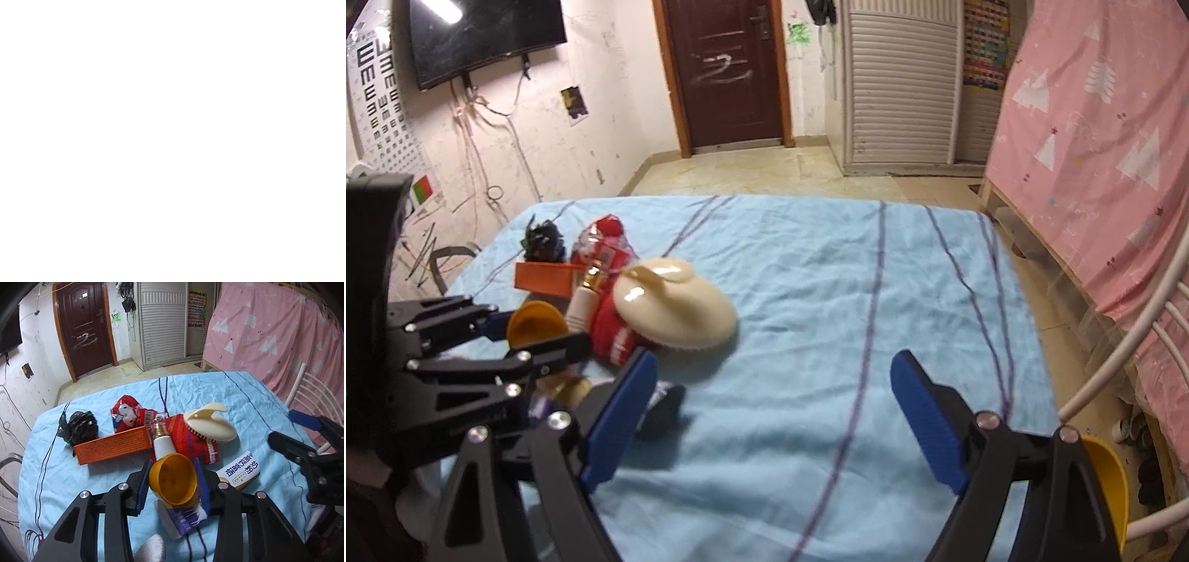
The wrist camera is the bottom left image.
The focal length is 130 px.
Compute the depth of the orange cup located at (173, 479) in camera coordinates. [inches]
4.0 in

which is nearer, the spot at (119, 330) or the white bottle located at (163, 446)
the white bottle located at (163, 446)

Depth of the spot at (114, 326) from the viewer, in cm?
151.5 cm

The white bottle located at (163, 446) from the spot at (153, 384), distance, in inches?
6.2 in

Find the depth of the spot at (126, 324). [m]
1.583 m

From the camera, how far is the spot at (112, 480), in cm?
12.9 cm

